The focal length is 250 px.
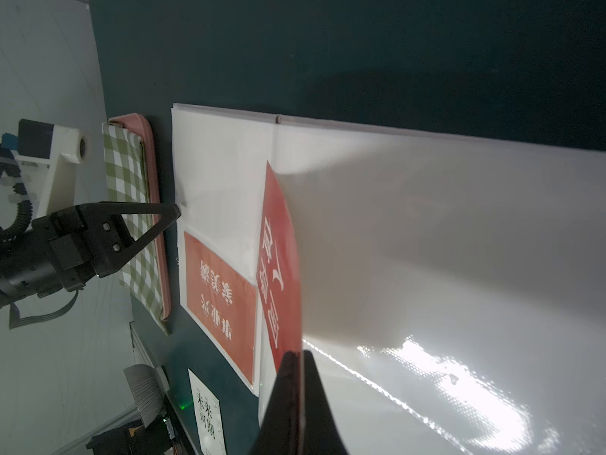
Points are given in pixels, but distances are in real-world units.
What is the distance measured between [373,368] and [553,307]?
3.42 inches

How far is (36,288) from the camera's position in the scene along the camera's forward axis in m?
0.21

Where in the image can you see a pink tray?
[157,196]

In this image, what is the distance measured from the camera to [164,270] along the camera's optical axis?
38.8cm

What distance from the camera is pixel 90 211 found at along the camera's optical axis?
8.63 inches

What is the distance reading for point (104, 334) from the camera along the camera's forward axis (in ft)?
2.20

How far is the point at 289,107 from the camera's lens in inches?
6.54

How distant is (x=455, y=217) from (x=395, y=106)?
0.179 feet

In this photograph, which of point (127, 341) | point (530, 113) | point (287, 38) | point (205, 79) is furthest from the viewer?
point (127, 341)

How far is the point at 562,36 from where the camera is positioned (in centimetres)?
8.7

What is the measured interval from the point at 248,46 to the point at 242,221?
0.12 m

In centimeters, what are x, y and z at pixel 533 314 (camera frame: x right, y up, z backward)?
(8.4, -3.0, -9.9)

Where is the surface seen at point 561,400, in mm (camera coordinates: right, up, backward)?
(93, -58, -98)

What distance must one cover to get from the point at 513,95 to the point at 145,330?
694 millimetres

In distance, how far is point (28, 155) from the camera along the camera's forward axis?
219mm

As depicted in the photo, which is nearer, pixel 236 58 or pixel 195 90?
pixel 236 58

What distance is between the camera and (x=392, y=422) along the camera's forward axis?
146 millimetres

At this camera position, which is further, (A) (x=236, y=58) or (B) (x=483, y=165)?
(A) (x=236, y=58)
